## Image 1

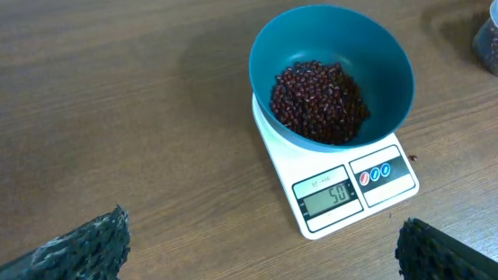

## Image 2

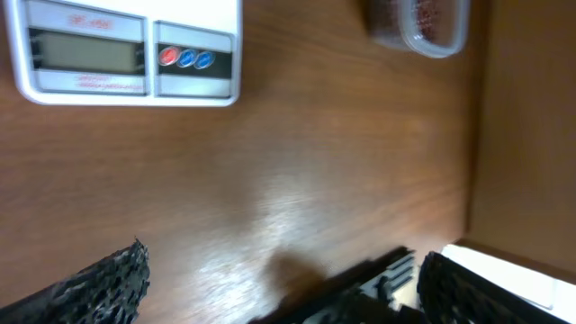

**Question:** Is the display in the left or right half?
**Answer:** left

